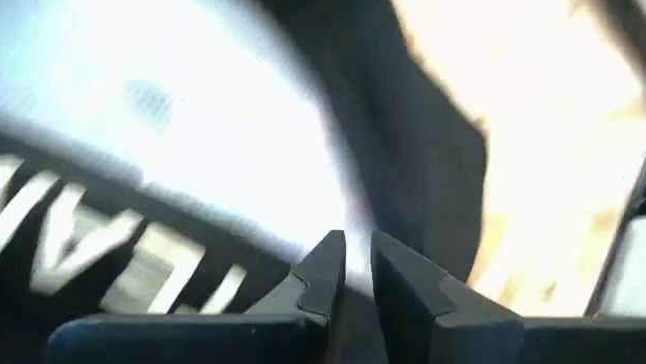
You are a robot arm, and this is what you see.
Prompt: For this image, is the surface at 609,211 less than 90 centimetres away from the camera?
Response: Yes

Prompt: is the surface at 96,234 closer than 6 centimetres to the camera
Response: No

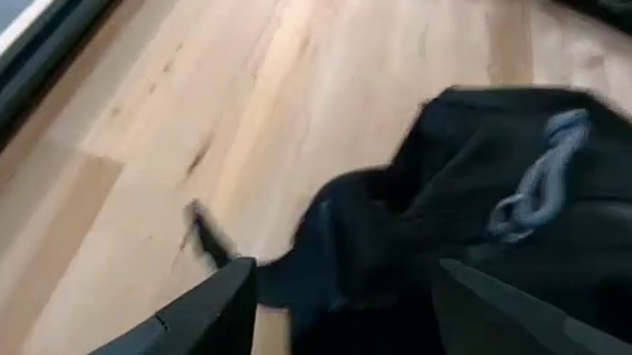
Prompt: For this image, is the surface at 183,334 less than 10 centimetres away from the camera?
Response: Yes

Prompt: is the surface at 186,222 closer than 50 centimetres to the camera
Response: Yes

